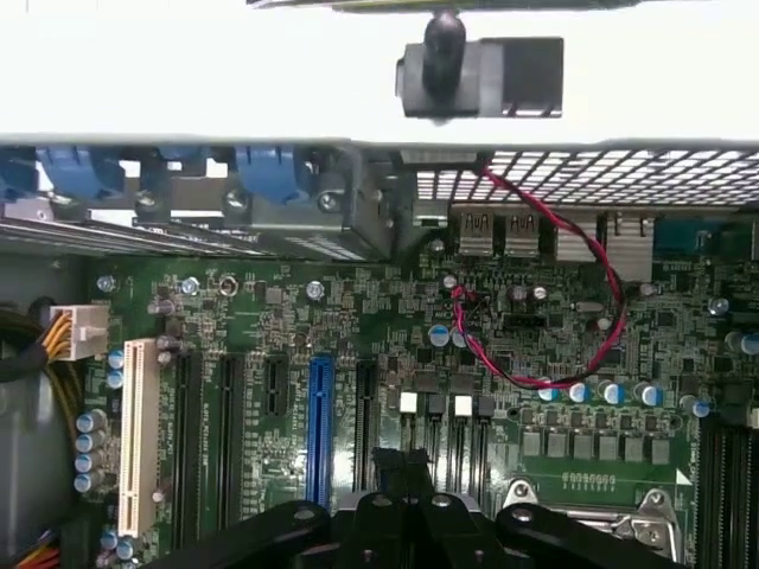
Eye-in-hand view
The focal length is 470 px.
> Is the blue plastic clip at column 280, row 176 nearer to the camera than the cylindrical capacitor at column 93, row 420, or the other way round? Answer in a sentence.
It's the blue plastic clip.
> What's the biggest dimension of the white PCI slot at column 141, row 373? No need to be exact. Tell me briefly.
0.09m, roughly.
